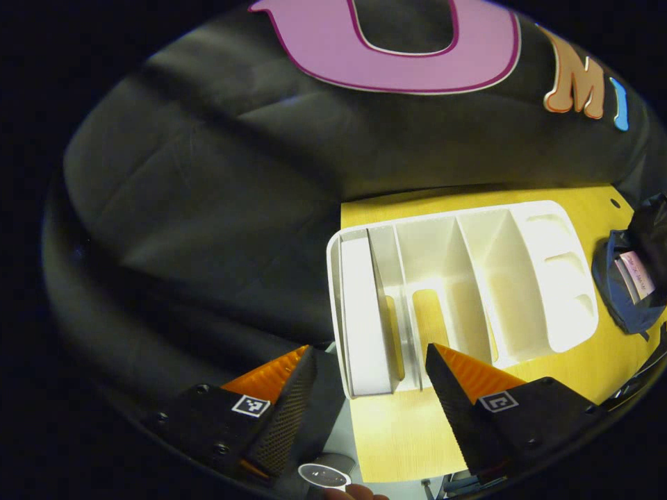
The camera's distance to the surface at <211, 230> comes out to 35.2 cm.
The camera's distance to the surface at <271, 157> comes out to 31.0 cm.
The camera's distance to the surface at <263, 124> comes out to 25.3 cm.
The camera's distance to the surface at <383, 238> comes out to 27.2 cm.
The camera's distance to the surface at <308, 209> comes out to 44.9 cm.
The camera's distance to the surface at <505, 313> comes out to 27.2 cm.
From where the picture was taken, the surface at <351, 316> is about 16.2 cm away.
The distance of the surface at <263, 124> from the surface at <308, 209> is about 22.6 cm.
